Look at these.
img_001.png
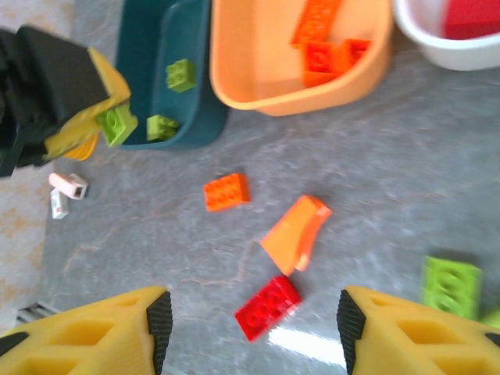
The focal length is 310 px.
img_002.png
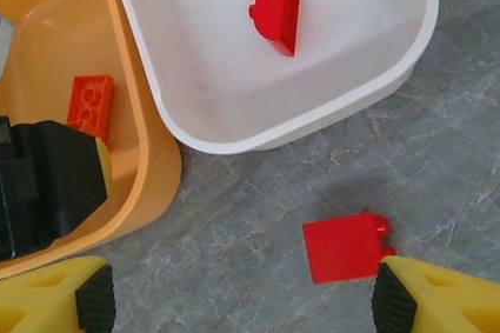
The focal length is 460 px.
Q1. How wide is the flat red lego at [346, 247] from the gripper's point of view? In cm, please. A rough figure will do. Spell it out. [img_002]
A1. four centimetres

